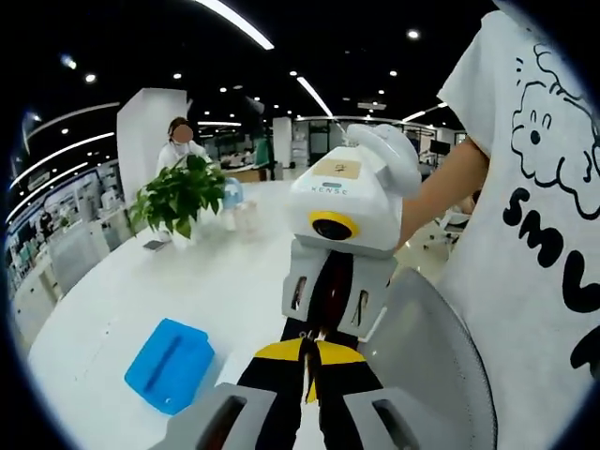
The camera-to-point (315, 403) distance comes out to 0.222 m.
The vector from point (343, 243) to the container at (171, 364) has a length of 0.389 m.
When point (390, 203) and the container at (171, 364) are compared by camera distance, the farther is the container at (171, 364).
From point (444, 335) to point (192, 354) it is 0.413 m.
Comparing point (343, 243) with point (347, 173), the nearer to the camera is point (347, 173).
